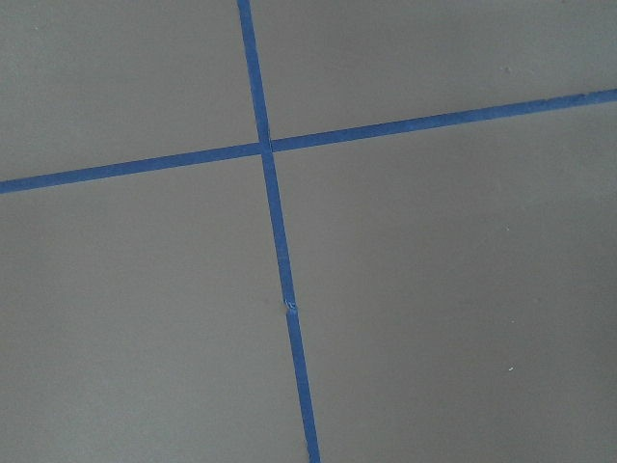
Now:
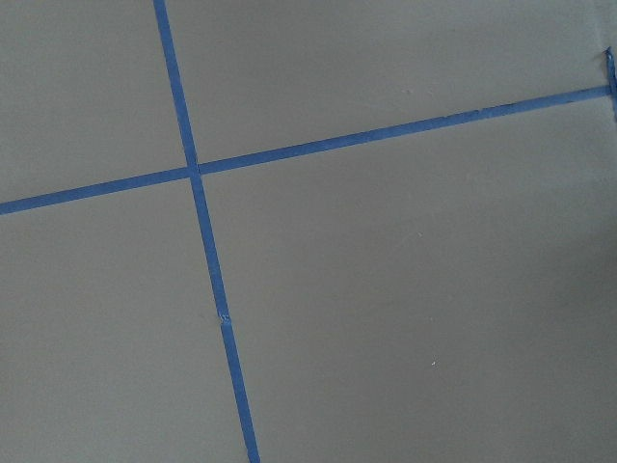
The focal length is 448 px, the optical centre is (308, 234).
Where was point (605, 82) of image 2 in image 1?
out of view
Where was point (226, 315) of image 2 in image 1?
[292, 303]
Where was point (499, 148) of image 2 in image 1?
[604, 137]
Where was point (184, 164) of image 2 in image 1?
[256, 140]
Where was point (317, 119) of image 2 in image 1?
[403, 96]
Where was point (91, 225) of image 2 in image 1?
[156, 199]
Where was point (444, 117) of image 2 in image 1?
[545, 100]
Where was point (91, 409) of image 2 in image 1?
[149, 389]
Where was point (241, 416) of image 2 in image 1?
[302, 408]
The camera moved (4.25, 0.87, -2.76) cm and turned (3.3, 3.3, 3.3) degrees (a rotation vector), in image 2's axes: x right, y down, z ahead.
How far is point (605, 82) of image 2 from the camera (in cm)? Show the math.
Match in image 1: out of view, so can't triangulate
Estimated depth ~ 42.1 cm
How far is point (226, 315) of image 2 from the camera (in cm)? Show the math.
Match in image 1: (292, 303)
Lens distortion: small
Corrected for the turn = (292, 303) rotated by (-3.3, -3.3, -3.3) degrees = (271, 332)
Parallax in x = 271 - 226 = 45 px
Pixels from centre = 271 - 308 = -37 px
Depth = (focal length * move right - pixels from centre * move ahead) / parallax = (448 * 4.25 - (-37) * (-2.76)) / 45 = (1904 - 102.12) / 45 = 1801.88 / 45 = 40.0 cm
